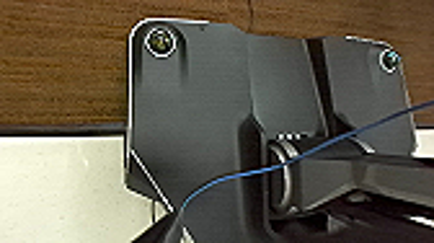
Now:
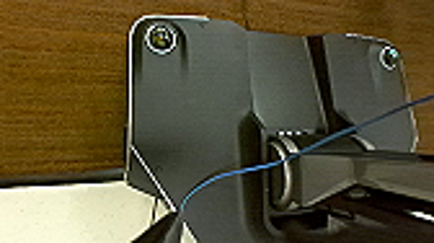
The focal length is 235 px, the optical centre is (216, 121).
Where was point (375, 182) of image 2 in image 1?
[376, 187]
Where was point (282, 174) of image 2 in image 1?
[282, 178]
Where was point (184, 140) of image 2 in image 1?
[184, 144]
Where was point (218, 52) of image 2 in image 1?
[218, 56]
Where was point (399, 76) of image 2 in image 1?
[399, 79]
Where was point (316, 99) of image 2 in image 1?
[316, 102]
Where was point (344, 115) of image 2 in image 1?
[344, 118]
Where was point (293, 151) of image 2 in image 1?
[293, 155]
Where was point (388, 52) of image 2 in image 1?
[388, 55]
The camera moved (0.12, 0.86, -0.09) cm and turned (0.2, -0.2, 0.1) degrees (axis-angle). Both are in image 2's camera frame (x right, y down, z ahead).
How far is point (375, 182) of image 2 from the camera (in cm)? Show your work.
Same point in image 1: (376, 187)
Lens distortion: small
Without the rotation = (376, 187) rotated by (-0.2, 0.2, -0.1) degrees = (377, 188)
Disparity in y = 188 - 182 = 6 px, too small to triangulate
Depth by eye ~ 25.3 cm
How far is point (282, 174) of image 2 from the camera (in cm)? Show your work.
Same point in image 1: (282, 178)
Lens distortion: small
Without the rotation = (282, 178) rotated by (-0.2, 0.2, -0.1) degrees = (283, 179)
Disparity in y = 179 - 174 = 5 px, too small to triangulate
Depth by eye ~ 35.9 cm
